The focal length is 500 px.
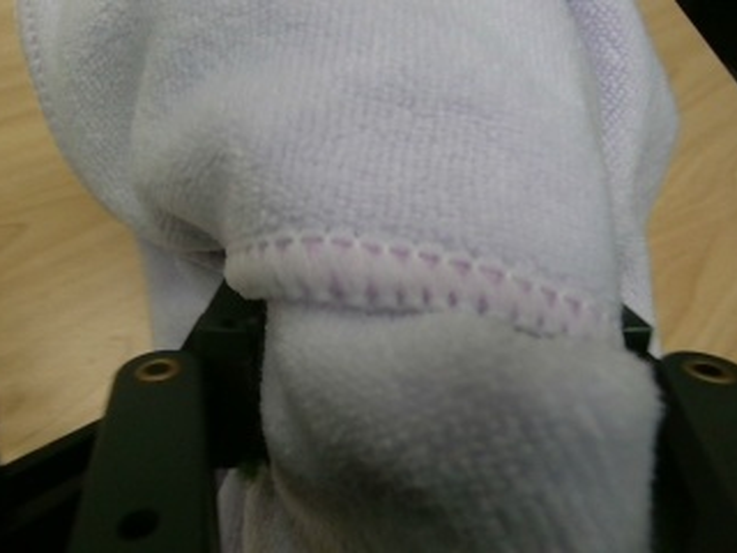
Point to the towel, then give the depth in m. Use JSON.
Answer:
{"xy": [401, 150], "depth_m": 0.065}

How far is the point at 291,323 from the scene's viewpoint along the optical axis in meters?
0.066

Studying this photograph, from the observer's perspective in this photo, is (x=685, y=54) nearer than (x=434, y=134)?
No

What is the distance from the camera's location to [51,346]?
18.8 centimetres

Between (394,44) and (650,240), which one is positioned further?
(650,240)

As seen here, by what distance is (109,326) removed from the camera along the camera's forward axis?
196mm

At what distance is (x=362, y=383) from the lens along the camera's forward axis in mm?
60

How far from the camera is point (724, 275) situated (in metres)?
0.291

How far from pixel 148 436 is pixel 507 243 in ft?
0.167

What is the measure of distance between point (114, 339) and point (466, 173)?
17.8cm

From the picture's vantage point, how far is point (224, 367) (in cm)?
7.9

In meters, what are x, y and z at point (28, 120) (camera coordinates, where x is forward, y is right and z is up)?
(0.210, -0.149, 0.068)

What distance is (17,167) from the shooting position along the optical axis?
20.3cm

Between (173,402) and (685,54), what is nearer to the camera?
(173,402)

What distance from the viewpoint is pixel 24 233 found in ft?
0.646

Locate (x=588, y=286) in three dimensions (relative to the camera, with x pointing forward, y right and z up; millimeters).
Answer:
(65, 28, -1)

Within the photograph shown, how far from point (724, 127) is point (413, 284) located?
357 millimetres
